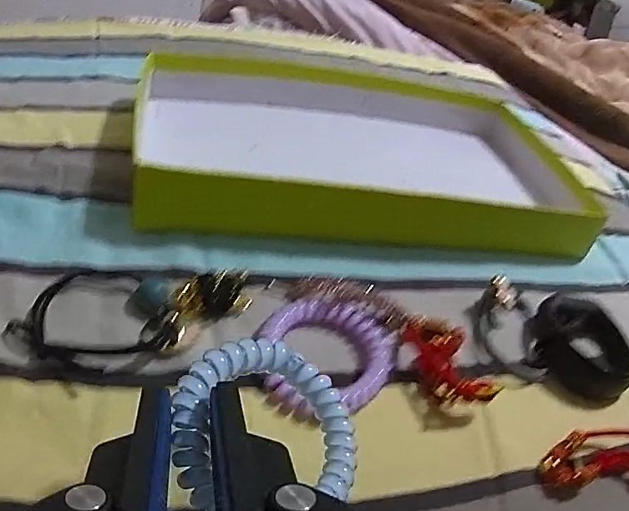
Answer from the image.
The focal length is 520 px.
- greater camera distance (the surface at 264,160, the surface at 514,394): surface at 264,160
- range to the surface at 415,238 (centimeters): 25.8
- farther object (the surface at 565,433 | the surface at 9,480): surface at 565,433
